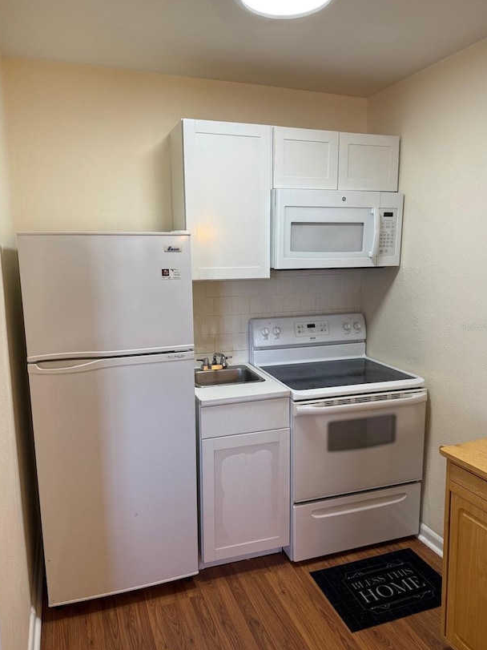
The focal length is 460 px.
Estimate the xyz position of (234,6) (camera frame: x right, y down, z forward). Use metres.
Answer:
(-0.03, -1.16, 1.69)

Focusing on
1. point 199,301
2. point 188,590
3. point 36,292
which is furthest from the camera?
point 199,301

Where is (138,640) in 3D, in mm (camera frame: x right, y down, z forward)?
(-428, 1292, 1887)

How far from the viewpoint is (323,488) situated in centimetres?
231

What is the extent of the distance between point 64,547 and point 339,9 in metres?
2.42

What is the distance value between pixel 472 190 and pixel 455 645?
6.11ft

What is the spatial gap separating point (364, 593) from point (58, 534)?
1.40 meters

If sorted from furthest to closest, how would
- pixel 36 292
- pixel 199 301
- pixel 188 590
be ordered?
pixel 199 301 > pixel 188 590 > pixel 36 292

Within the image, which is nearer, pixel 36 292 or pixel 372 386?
pixel 36 292

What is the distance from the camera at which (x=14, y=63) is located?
2.19m

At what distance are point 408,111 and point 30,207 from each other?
202 centimetres

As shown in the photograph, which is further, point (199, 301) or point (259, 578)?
point (199, 301)

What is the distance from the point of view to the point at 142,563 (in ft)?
6.87

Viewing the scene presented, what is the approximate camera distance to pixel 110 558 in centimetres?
204

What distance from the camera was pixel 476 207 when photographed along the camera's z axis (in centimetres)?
207

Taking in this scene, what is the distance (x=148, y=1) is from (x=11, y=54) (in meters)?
0.87

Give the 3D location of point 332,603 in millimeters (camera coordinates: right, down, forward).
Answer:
(401, 1248, 2067)

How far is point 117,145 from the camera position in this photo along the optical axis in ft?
7.87

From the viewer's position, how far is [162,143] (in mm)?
2466

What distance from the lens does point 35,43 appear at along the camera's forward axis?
6.63 feet

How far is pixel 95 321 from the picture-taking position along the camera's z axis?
1.90m

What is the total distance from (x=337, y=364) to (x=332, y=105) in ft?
5.06
